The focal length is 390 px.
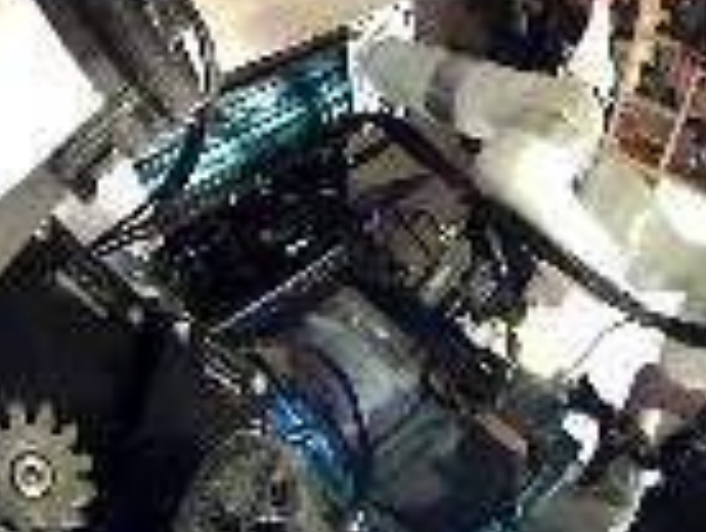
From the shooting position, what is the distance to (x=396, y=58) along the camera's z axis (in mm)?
460

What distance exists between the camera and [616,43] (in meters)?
1.780

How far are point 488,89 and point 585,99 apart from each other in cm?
10.8

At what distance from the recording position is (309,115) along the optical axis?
19.74 inches

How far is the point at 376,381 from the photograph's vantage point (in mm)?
798

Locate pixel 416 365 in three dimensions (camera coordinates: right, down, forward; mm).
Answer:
(130, 207, 838)

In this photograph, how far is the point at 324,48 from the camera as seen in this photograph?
433mm

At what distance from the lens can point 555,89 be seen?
0.366m

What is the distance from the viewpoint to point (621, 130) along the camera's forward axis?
7.093ft

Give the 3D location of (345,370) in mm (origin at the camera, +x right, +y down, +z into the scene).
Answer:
(-11, 205, 792)

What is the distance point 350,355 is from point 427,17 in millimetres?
1496

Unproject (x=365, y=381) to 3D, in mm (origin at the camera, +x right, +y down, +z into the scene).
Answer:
(28, 225, 793)

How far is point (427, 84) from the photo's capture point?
44.1 centimetres

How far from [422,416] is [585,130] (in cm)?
59.4

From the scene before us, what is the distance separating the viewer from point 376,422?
76.7cm

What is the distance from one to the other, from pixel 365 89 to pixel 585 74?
134.5 centimetres
